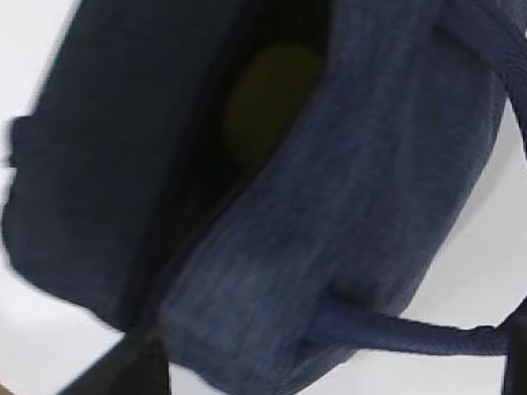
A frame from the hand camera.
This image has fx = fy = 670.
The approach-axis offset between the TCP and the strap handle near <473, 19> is 4.9 inches.
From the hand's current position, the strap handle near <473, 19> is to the right.
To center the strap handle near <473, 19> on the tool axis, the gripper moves 1.9 inches to the right and 1.7 inches up.
